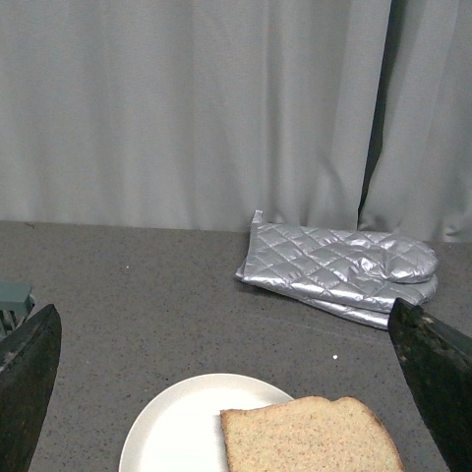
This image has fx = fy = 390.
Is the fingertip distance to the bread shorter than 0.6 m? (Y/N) Y
